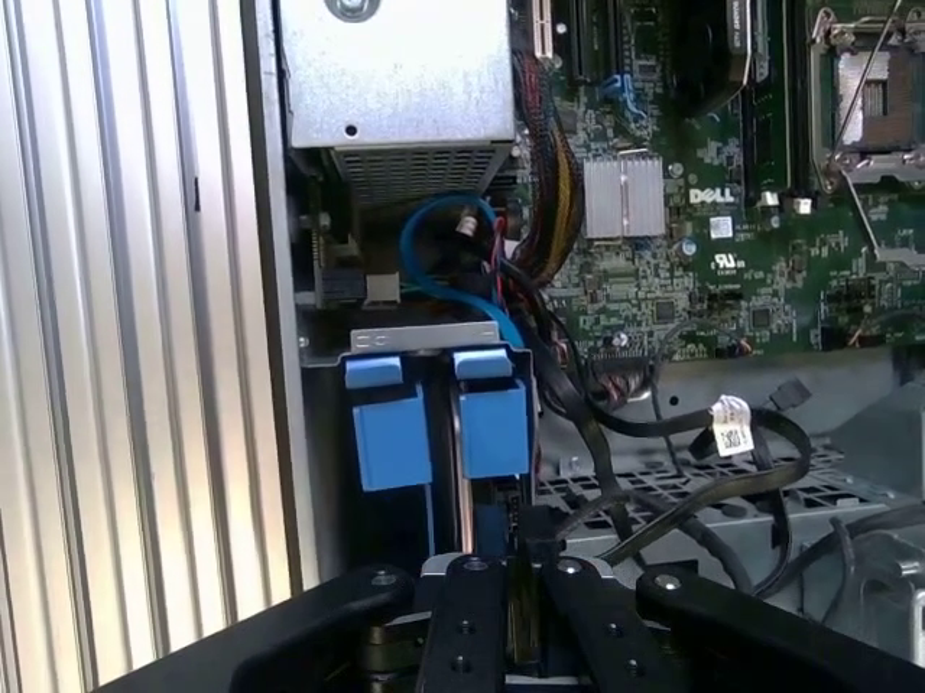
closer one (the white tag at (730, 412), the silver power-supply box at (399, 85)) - The silver power-supply box
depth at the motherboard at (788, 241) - 32 cm
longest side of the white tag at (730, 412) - 2 cm
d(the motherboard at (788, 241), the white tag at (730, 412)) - 16 cm
